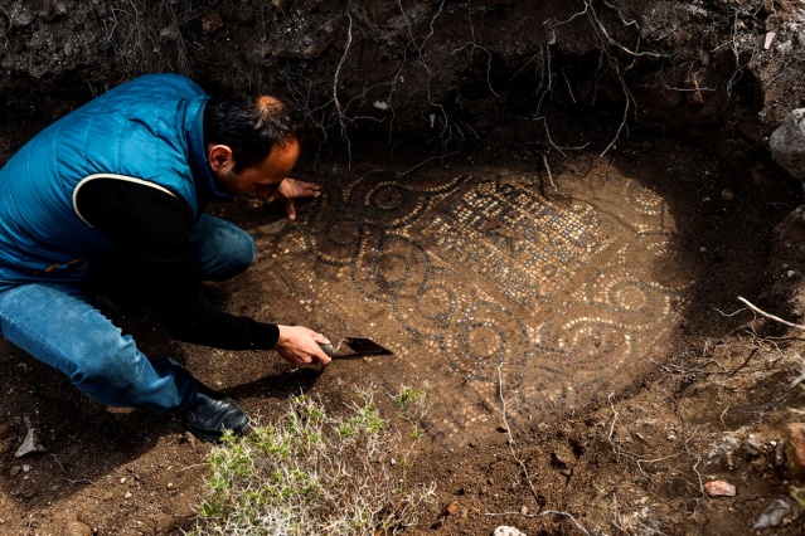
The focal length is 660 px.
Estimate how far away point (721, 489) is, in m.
1.89
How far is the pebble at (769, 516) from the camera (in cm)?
172.8
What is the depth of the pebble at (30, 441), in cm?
242.8
